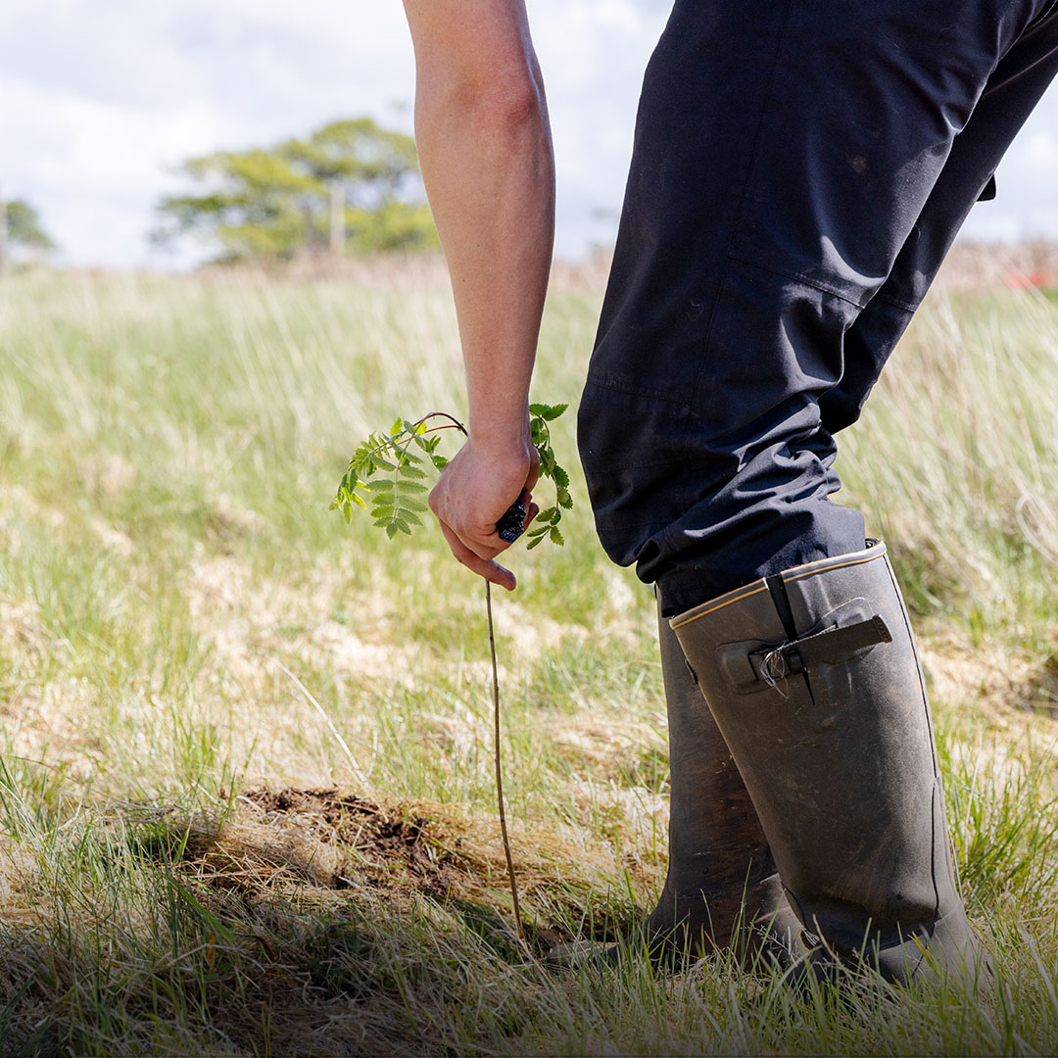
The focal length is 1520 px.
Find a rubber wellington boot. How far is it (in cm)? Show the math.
Position in the image: (839, 759)
Edges: (779, 576), (909, 979)
Size in pixels = sqrt((909 - 779)^2 + (979 - 576)^2) = 423 px
Real size: about 34.4 cm
Depth = focal length * real size / size in pixels = 1520 * 34.4 / 423 = 123.6 cm
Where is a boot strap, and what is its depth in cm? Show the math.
Position in the image: (796, 653)
Edges: (725, 673), (888, 631)
Size in pixels = sqrt((888 - 725)^2 + (673 - 631)^2) = 168 px
Real size: about 13.3 cm
Depth = focal length * real size / size in pixels = 1520 * 13.3 / 168 = 120.3 cm
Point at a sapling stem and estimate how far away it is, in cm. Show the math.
Position in the image: (407, 510)
Edges: (423, 417), (525, 941)
Size in pixels = sqrt((525 - 423)^2 + (941 - 417)^2) = 534 px
Real size: about 50.2 cm
Depth = focal length * real size / size in pixels = 1520 * 50.2 / 534 = 142.9 cm
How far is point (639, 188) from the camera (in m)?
1.210
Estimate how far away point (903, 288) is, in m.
1.306
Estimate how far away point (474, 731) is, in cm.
186.7
